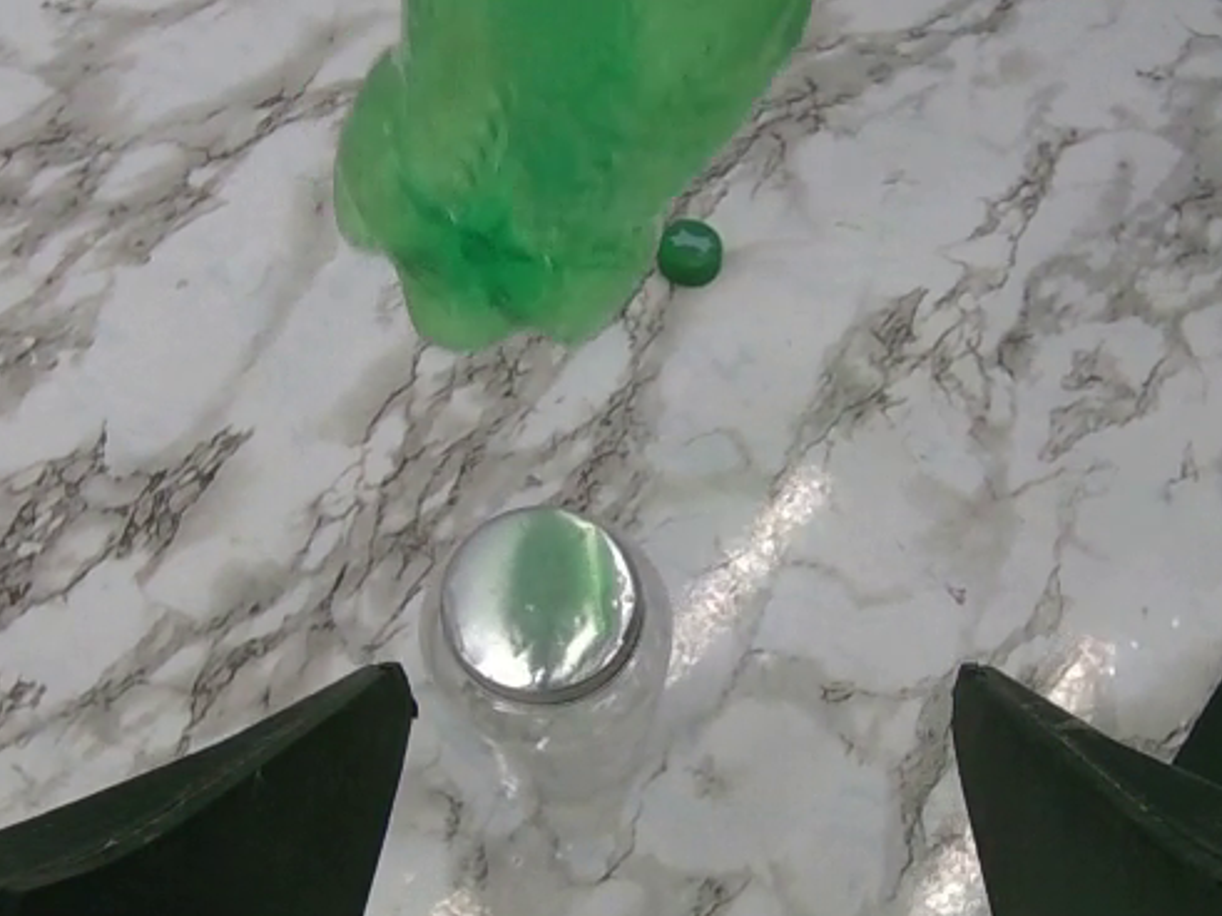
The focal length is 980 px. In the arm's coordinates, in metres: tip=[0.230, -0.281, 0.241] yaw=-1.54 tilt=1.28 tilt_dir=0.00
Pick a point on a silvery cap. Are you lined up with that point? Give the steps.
Silvery cap: pixel (543, 606)
Going straight down, the gripper lands at: (636, 860)
Offset right in the picture ≈ -0.030 m
Offset up in the picture ≈ 0.049 m
Picture right, in the arm's axes = (cos(yaw), sin(yaw)) = (cos(-1.54), sin(-1.54)) = (0.031, -1.000)
Picture up, in the arm's axes = (-sin(yaw), cos(yaw)) = (1.000, 0.031)
Move = offset right × picture right + offset up × picture up = -0.030 × (0.031, -1.000) + 0.049 × (1.000, 0.031) = (0.048, 0.032) m
Goal = tip + move = (0.230, -0.281) + (0.048, 0.032) = (0.278, -0.249) m
Distance to move = √(0.048² + 0.032²) = 0.058 m
Lined up (within 0.02 m)? 0.058 ≥ 0.02, so no
